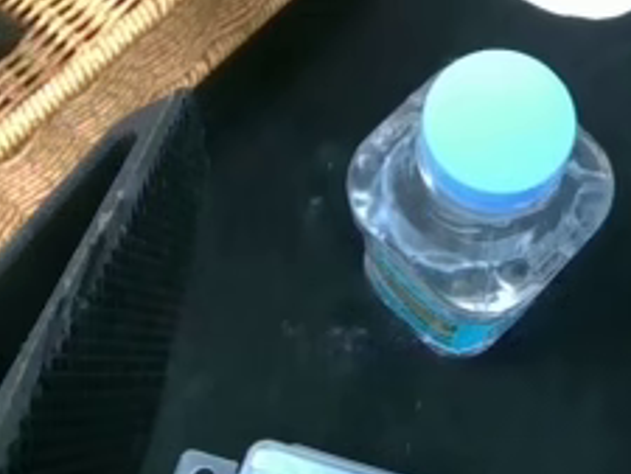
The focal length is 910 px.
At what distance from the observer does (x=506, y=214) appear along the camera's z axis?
0.611 ft

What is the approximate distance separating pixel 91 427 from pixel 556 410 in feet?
0.846

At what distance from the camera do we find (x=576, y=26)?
352 mm

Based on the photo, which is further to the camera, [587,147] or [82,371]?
[587,147]

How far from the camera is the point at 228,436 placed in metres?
0.333

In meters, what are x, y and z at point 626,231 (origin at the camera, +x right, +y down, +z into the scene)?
(0.118, -0.002, 0.333)

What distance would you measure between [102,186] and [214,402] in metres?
0.239

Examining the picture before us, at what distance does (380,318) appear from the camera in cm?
33.6

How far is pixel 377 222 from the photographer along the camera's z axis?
217mm

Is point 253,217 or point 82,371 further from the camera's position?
point 253,217

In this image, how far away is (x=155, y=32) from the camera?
0.987ft

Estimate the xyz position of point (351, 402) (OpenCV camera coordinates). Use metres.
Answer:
(0.014, 0.058, 0.331)

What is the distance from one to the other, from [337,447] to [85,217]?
24.1 cm

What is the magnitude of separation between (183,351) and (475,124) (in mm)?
191

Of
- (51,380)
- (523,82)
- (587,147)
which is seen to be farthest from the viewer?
(587,147)

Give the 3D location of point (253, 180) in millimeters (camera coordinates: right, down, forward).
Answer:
(-22, -22, 351)

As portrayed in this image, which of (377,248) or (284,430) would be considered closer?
(377,248)

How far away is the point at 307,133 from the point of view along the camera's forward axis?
0.353 meters

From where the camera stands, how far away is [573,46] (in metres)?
0.350

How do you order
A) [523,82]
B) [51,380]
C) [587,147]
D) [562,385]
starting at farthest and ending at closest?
[562,385], [587,147], [523,82], [51,380]

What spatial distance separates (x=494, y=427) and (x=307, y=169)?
0.385ft

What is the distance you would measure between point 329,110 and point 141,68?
0.247 feet

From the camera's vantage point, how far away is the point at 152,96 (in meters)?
0.336
